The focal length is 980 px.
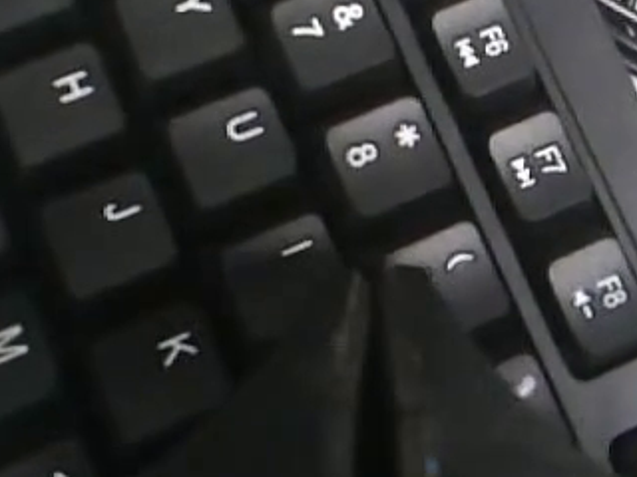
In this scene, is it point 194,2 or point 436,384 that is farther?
point 194,2

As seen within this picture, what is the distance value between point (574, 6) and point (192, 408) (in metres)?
0.08

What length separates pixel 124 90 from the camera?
134 mm

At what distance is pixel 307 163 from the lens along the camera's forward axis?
13.5 cm

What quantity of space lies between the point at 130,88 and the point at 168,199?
0.02 m

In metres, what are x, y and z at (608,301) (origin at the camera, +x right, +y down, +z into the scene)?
(0.039, 0.008, 0.134)

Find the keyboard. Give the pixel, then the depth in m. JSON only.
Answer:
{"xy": [24, 56], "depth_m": 0.134}

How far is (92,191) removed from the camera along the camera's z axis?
0.13 metres

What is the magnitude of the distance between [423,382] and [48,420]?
0.06 metres

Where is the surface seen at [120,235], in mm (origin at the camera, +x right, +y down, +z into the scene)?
(-26, -1, 131)

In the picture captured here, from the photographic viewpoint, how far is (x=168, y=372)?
13.0cm

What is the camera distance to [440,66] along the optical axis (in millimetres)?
136

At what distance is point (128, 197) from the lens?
0.13 m

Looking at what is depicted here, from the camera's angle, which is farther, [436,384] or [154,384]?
[154,384]

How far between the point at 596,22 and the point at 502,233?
0.04 metres

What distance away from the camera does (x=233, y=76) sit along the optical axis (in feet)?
0.44

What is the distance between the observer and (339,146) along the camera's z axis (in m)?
0.13
